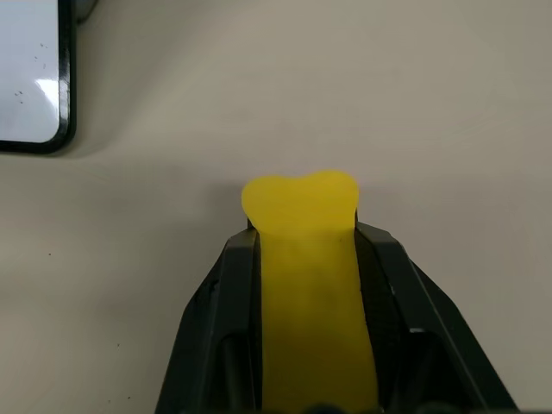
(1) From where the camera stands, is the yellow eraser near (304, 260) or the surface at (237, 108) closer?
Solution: yellow eraser near (304, 260)
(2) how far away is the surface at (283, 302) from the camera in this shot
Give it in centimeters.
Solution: 8.2
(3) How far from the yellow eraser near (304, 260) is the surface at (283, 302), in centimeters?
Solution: 1.2
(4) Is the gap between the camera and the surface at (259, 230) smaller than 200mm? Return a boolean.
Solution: True
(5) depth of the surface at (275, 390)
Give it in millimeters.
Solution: 73
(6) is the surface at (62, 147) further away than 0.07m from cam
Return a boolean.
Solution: True
